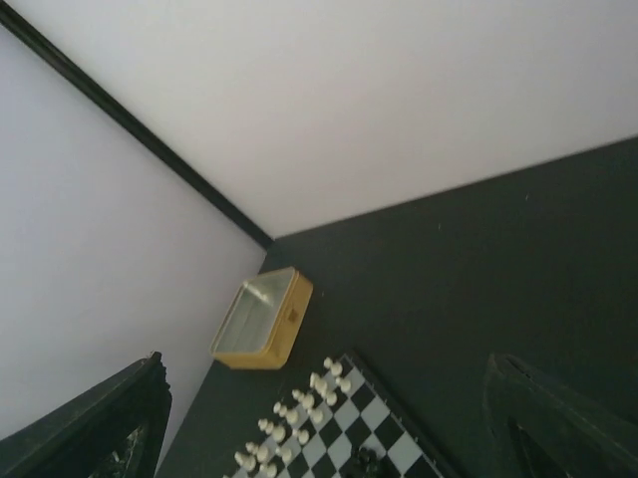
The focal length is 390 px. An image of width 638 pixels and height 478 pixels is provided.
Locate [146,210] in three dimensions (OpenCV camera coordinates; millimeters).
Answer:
(-391, -68, 901)

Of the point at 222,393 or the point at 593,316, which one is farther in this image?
the point at 222,393

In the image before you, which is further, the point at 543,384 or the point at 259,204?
the point at 259,204

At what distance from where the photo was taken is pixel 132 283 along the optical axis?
0.848 meters

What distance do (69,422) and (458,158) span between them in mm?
706

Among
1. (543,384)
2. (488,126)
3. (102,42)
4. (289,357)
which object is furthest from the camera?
(102,42)

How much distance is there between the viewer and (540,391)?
70 millimetres

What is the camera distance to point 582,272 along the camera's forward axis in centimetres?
43.9

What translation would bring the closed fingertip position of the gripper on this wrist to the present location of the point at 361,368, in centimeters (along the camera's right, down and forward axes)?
(6.2, 14.7, 44.9)

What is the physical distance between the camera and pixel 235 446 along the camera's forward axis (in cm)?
63.9

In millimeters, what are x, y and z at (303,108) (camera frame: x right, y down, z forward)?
(-21, -241, 711)

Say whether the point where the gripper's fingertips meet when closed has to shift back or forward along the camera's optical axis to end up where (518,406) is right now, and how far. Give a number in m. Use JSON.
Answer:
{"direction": "back", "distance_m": 0.019}

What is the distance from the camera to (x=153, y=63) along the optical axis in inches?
29.48

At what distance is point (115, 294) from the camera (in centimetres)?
82.1

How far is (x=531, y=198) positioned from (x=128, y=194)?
2.634 feet

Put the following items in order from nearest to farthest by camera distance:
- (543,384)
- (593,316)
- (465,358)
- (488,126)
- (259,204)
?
(543,384)
(593,316)
(465,358)
(488,126)
(259,204)

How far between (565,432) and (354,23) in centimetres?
60.0

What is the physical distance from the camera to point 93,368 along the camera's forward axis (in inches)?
30.17

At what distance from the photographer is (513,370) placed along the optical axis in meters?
0.079

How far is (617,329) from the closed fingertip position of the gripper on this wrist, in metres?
0.415

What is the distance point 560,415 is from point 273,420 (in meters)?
0.624

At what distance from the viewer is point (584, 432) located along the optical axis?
0.190 feet

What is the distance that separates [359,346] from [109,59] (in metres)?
0.739

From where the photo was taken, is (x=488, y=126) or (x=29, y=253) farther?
(x=29, y=253)

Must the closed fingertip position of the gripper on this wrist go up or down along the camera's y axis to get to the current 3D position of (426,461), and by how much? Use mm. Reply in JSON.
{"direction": "down", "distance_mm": 201}

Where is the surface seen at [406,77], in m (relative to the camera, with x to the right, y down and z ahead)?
(0.140, -0.250, 0.595)
